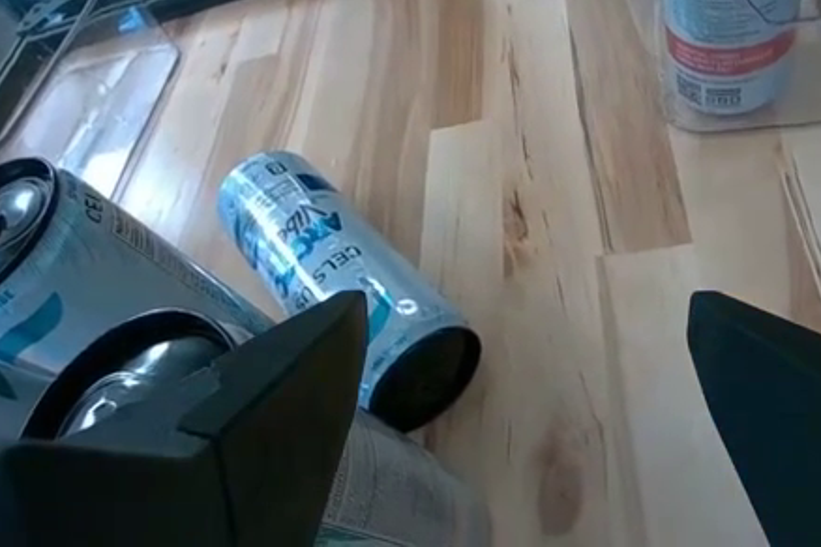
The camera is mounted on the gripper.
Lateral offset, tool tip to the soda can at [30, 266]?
left by 13.1 centimeters
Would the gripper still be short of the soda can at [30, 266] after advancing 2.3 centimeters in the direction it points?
yes
